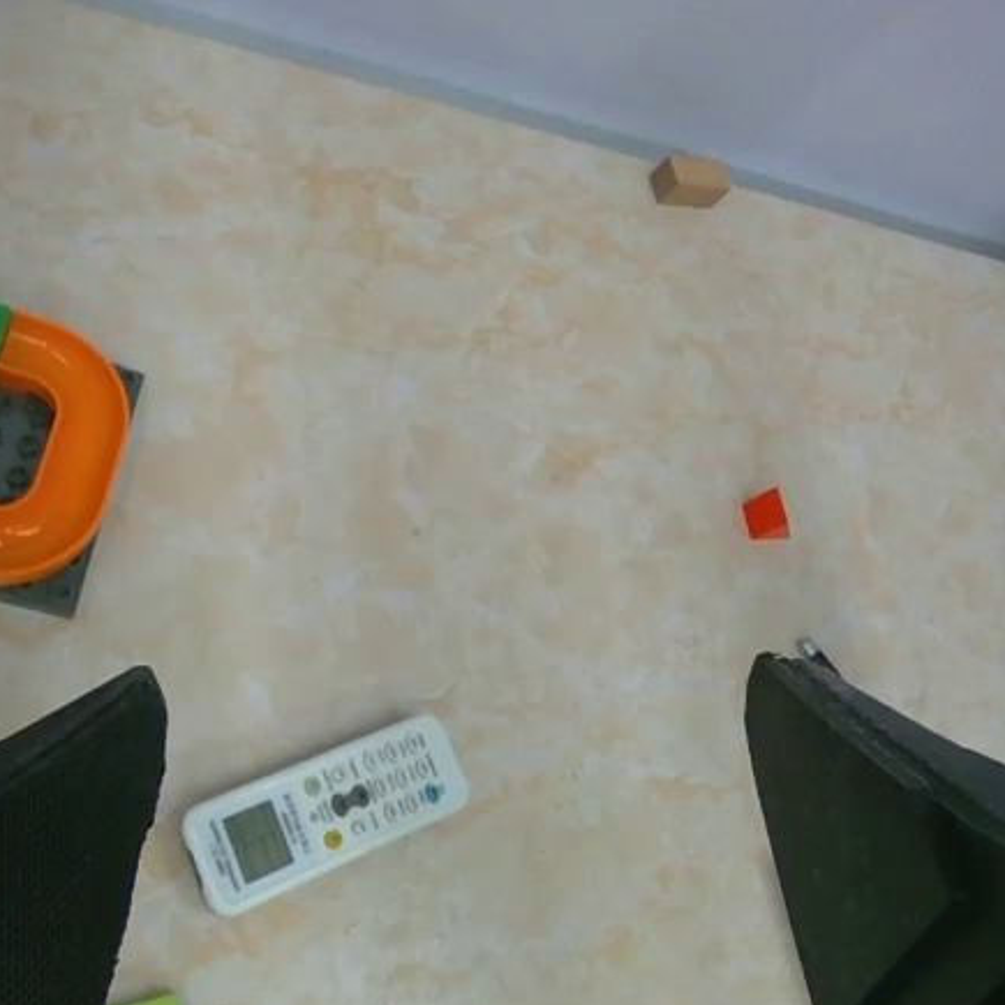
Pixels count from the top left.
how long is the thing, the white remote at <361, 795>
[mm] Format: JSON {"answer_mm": 127}
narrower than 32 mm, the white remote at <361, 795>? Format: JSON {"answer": false}
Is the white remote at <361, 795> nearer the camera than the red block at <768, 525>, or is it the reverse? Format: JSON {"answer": "white remote"}
